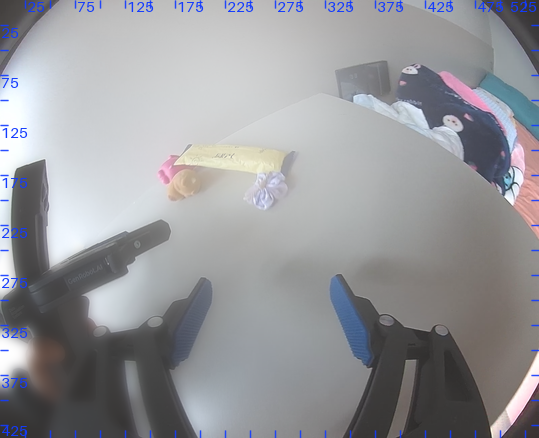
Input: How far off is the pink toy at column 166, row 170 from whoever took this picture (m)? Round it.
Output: 0.25 meters
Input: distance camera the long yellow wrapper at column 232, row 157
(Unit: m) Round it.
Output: 0.22 meters
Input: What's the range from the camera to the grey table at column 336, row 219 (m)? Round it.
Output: 0.17 meters
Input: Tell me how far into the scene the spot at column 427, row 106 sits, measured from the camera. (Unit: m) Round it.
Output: 0.27 meters
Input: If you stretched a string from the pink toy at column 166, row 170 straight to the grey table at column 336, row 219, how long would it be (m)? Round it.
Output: 0.22 meters
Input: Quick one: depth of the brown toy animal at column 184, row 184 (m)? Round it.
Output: 0.23 meters
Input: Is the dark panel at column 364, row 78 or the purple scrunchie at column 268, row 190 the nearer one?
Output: The purple scrunchie
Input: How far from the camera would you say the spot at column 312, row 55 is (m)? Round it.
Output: 0.26 meters
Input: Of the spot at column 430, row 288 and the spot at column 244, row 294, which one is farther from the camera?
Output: The spot at column 244, row 294
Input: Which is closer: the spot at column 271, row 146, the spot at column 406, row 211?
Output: The spot at column 406, row 211
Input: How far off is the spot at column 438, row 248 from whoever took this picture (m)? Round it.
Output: 0.12 meters
